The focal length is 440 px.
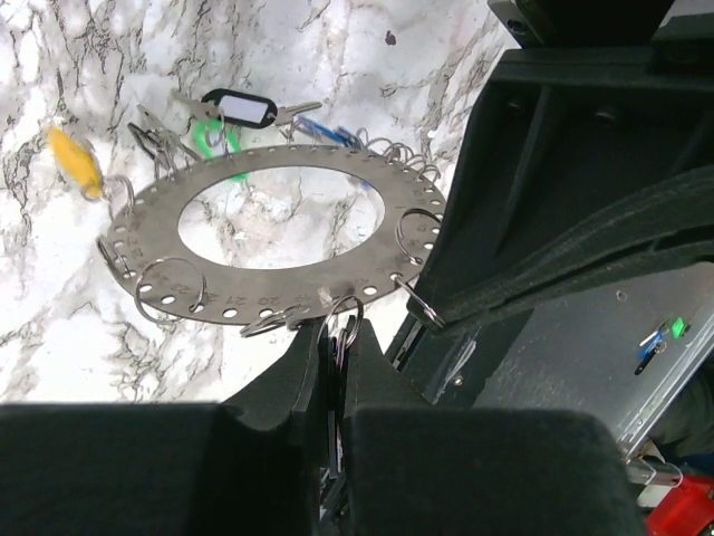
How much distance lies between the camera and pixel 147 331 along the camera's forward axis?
0.315m

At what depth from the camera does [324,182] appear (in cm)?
32.2

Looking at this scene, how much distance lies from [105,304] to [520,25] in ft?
0.964

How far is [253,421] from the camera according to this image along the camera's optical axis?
0.217 feet

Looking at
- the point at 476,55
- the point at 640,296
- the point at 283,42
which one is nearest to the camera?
the point at 283,42

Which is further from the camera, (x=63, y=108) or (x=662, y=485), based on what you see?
(x=662, y=485)

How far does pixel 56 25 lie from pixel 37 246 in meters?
0.125

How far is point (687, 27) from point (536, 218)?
50mm

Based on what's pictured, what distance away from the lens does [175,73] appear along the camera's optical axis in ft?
0.838

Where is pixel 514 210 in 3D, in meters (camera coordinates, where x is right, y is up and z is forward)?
(0.043, 0.018, 0.122)

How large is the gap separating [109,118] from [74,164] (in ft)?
0.113

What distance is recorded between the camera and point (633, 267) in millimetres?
114

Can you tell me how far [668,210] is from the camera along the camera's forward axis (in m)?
0.091

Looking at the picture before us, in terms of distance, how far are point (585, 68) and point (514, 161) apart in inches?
1.20

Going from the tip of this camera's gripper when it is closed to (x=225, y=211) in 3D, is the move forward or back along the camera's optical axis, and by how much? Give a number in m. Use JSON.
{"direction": "forward", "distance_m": 0.152}

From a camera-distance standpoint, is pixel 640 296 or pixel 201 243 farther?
pixel 640 296

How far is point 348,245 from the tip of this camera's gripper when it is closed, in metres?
0.209

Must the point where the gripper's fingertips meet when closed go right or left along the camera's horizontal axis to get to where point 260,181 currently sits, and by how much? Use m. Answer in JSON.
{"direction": "left", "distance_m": 0.063}

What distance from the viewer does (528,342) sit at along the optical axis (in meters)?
0.504

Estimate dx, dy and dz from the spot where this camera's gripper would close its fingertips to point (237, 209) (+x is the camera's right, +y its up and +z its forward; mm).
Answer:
(-79, 63, 154)

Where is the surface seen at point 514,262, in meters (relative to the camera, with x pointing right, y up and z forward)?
(0.042, 0.003, 0.120)

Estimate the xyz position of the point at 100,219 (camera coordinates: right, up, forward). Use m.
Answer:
(-0.163, 0.034, 0.272)

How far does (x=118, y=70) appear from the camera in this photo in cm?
24.4

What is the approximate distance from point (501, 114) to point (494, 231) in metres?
0.037

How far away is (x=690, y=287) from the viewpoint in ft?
1.980

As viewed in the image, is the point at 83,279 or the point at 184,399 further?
the point at 184,399

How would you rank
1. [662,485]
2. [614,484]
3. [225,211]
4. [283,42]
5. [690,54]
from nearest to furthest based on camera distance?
[614,484] → [690,54] → [283,42] → [225,211] → [662,485]
